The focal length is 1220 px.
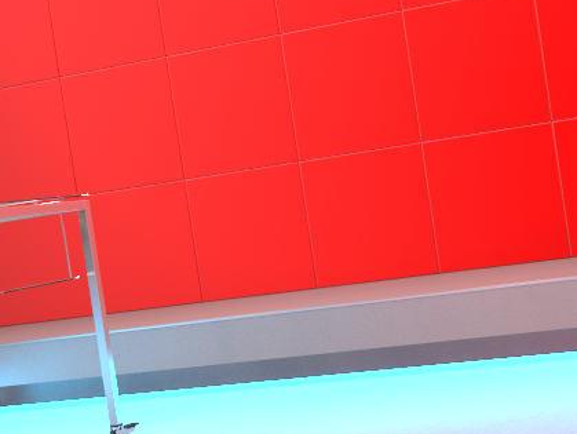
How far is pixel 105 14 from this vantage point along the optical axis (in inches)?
199

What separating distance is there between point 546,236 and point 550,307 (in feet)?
2.72

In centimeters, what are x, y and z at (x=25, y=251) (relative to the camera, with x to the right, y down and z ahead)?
(-111, 15, 527)

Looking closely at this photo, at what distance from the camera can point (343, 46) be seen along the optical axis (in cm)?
466

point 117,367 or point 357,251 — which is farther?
point 357,251

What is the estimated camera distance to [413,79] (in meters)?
4.57

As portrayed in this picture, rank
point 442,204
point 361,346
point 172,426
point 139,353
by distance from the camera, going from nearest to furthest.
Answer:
point 172,426
point 361,346
point 139,353
point 442,204

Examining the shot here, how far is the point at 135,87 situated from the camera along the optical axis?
5.02 metres

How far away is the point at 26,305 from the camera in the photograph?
208 inches

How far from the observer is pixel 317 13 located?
470 cm

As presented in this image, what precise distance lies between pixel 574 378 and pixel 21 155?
280 cm

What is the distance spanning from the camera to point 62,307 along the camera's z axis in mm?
5213

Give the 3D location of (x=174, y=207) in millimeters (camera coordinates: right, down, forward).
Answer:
(-460, -39, 4987)

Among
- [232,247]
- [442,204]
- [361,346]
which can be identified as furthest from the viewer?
[232,247]

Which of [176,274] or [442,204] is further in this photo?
[176,274]

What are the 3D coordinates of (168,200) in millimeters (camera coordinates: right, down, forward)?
(-482, -67, 4992)

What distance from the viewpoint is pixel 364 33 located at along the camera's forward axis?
463 cm

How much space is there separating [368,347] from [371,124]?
1101 mm

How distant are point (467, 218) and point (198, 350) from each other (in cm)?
115

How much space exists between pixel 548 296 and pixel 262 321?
0.94 meters

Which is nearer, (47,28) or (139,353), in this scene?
(139,353)

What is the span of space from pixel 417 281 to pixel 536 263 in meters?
0.43

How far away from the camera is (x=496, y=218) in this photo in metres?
4.48
